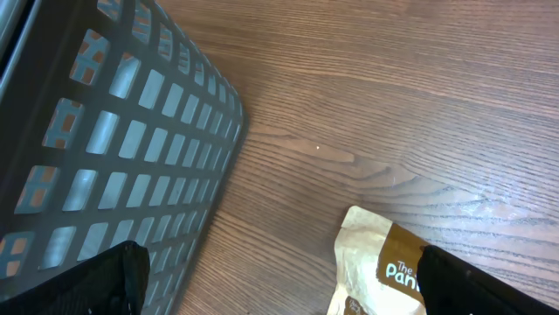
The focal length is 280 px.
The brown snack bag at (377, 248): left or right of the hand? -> right
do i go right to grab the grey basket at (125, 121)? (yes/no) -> no
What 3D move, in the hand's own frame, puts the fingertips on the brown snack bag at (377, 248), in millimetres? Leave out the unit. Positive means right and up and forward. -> [91, -118, 127]
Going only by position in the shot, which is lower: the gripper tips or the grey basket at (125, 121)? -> the gripper tips
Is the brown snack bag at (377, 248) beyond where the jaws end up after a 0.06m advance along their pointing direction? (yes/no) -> yes
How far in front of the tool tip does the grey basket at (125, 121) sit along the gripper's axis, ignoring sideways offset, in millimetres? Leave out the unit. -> 100
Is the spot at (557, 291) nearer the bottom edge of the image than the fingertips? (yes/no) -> yes
